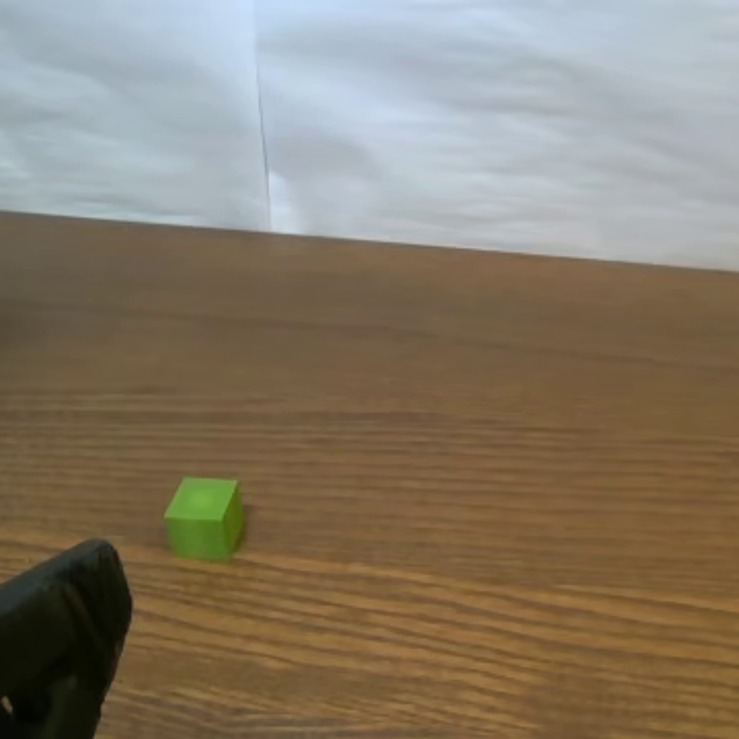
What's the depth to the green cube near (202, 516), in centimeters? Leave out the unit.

30.5

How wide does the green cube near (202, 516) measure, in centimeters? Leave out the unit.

3.3

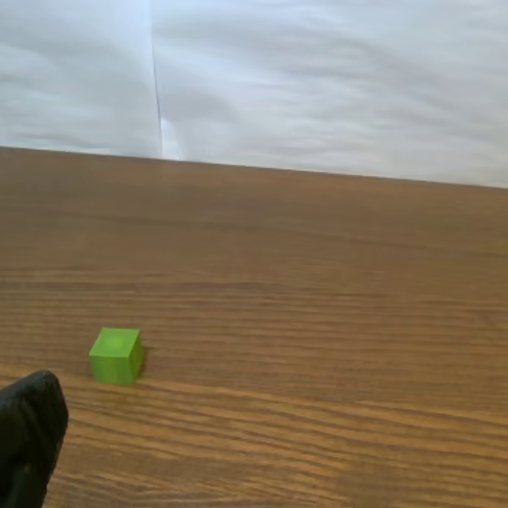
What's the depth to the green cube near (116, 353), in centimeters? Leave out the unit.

30.5

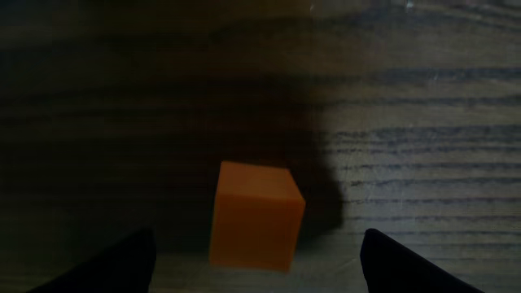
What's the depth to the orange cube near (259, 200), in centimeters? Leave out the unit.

7.5

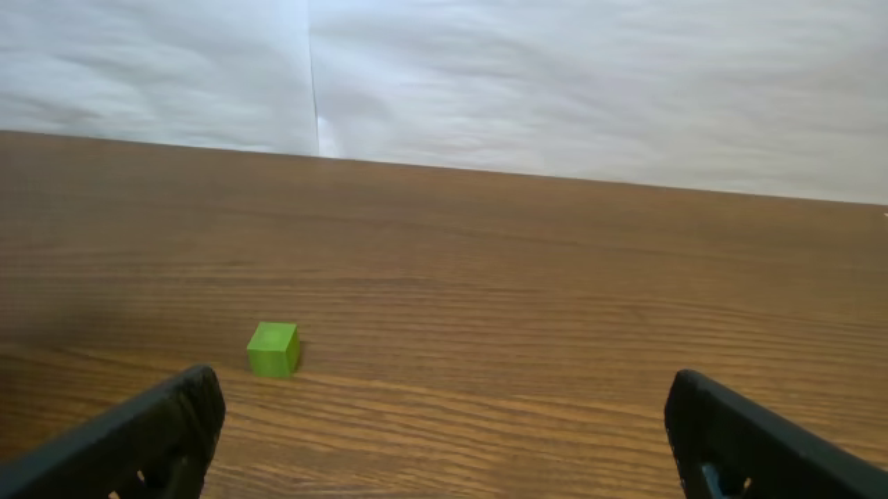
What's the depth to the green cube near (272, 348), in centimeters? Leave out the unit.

30.4

